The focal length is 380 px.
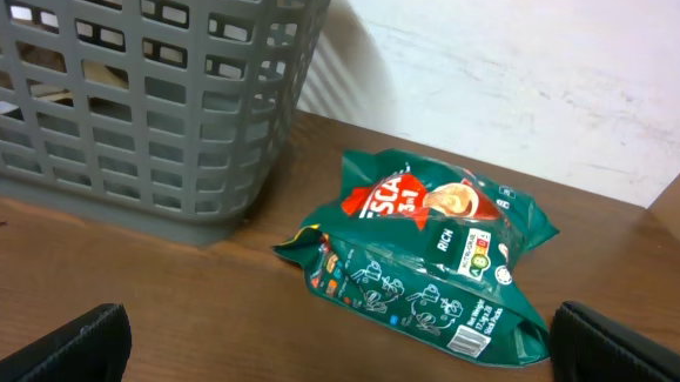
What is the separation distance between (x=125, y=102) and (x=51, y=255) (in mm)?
143

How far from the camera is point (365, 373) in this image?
0.27 meters

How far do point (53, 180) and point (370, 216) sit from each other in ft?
0.80

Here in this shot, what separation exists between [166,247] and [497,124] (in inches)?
20.20

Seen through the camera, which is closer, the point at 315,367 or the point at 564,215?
the point at 315,367

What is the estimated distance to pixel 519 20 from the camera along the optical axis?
20.51 inches

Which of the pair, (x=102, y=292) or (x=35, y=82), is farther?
(x=102, y=292)

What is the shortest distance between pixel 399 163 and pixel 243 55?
24.1 centimetres

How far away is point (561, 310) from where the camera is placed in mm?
89

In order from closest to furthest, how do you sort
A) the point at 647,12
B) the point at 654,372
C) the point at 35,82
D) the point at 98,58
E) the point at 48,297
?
the point at 654,372 → the point at 98,58 → the point at 35,82 → the point at 48,297 → the point at 647,12

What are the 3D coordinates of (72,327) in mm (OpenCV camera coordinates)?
(-54, 27, 76)

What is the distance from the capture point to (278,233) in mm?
367

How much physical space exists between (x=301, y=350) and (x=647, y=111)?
62.9 cm

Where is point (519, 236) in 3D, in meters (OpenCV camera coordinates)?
(0.158, 0.040, 0.332)

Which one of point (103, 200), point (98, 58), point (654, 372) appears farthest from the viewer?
point (103, 200)

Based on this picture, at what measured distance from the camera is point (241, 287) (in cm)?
30.3

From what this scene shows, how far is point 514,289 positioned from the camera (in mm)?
257

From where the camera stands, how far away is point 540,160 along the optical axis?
63.4 cm

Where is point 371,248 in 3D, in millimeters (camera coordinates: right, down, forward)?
(24, 43, 282)

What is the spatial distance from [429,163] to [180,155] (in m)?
0.24

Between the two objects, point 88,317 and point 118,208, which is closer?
point 88,317

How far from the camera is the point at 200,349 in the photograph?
25.3cm

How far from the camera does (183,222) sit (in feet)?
1.00
